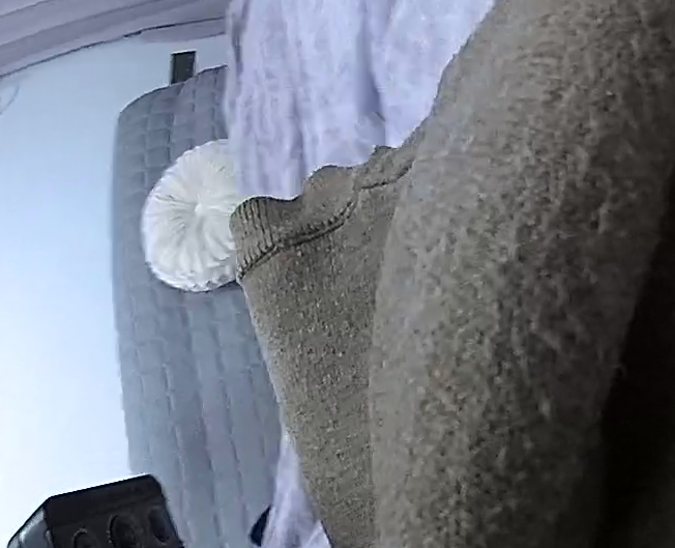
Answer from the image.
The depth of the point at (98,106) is 2070 mm.
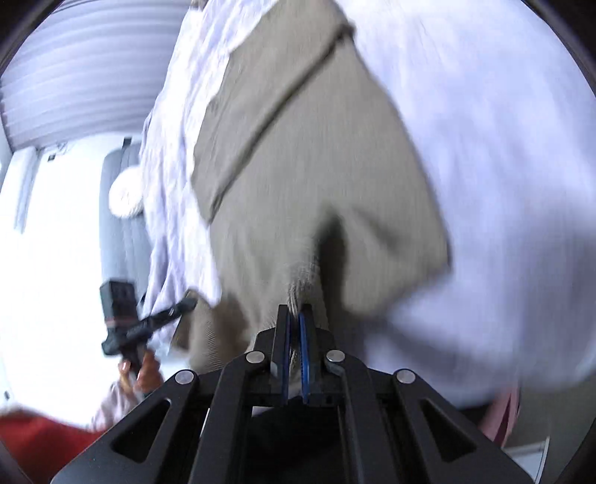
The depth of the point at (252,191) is 231 mm.
